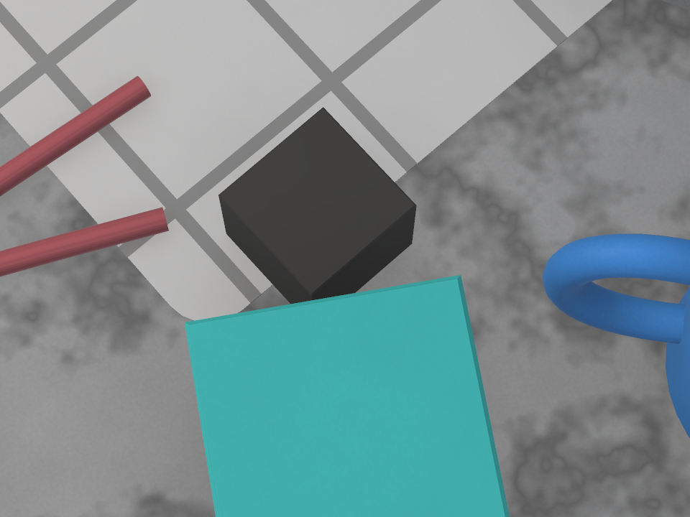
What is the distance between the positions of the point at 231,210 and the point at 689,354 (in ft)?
0.380

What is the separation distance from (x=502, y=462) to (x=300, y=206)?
0.275ft

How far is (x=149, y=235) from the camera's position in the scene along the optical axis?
0.506m

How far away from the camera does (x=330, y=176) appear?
1.569ft

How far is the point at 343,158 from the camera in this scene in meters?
0.480

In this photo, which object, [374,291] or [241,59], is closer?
[374,291]

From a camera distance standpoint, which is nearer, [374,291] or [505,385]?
[374,291]

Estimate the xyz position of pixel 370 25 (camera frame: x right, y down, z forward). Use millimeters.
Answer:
(7, -63, 526)

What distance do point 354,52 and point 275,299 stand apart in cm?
7.1

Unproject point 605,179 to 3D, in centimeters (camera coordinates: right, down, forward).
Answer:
(6.9, -2.1, 51.5)

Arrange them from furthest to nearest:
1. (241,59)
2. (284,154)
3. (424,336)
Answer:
1. (241,59)
2. (284,154)
3. (424,336)

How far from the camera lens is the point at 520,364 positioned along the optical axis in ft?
1.644

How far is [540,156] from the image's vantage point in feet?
1.694

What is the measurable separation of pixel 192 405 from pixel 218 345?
0.064m

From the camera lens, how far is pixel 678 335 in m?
0.477

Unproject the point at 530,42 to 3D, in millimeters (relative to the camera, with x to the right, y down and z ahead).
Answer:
(50, -58, 525)

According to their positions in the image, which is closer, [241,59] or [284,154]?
[284,154]

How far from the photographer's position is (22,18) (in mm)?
526

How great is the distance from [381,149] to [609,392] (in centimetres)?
8.7

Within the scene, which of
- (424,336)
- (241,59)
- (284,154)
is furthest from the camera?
(241,59)

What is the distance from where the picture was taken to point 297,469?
43.0cm

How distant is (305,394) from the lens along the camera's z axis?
434mm

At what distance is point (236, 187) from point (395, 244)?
4.5 cm
